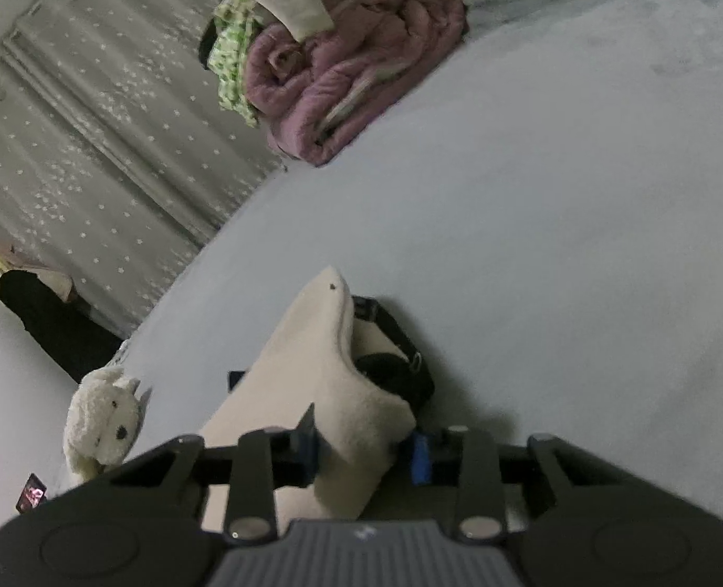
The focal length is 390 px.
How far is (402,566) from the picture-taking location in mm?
45

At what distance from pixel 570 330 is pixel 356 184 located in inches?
15.02

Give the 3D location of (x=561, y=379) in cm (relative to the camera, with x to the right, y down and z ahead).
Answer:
(7.4, 3.1, 12.8)

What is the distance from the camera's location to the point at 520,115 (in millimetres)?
289

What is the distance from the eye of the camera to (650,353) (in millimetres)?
106

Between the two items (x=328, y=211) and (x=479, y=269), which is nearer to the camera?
(x=479, y=269)

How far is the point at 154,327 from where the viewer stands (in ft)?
3.376

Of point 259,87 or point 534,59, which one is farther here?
point 259,87

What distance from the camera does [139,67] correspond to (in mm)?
1781

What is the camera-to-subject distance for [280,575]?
0.139ft

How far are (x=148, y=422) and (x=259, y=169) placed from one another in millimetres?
2033

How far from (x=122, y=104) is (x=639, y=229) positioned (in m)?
2.572

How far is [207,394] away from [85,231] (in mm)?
2393

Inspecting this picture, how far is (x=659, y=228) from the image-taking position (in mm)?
131

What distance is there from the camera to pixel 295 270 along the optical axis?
0.419m

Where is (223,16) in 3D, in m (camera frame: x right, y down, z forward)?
(-0.358, -0.732, 0.782)

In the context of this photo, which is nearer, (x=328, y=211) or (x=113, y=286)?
(x=328, y=211)

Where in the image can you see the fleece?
[302,373]
